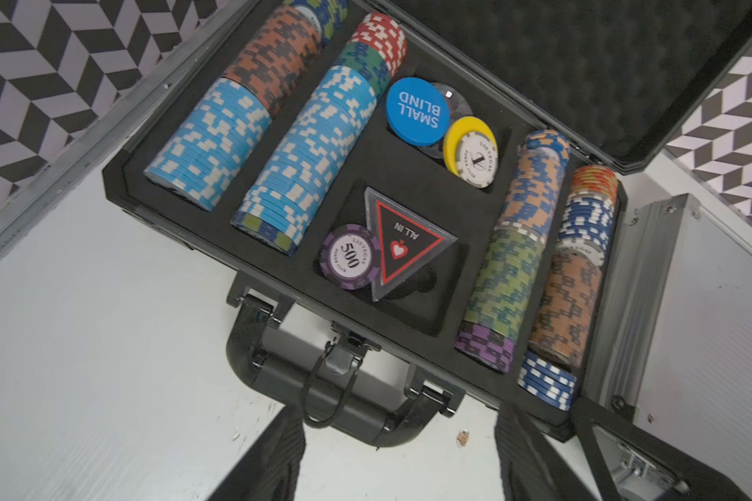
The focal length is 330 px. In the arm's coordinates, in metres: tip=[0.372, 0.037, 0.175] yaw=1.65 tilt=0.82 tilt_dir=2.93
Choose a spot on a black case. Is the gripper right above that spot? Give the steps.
Black case: at (585, 22)
Where the gripper would land: (303, 354)
Offset right in the picture ≈ 0.201 m
Offset up in the picture ≈ 0.235 m
Picture right, in the arm's axes = (cos(yaw), sin(yaw)) = (cos(1.65), sin(1.65)) = (-0.079, 0.997)
Picture up, in the arm's axes = (-sin(yaw), cos(yaw)) = (-0.997, -0.079)
Move = offset right × picture right + offset up × picture up = 0.201 × (-0.079, 0.997) + 0.235 × (-0.997, -0.079) = (-0.250, 0.182) m
Goal = tip + move = (0.372, 0.037) + (-0.250, 0.182) = (0.122, 0.219) m
Distance to move = √((-0.250)² + 0.182²) = 0.309 m
Lined up (within 0.02 m)? 0.309 ≥ 0.02, so no
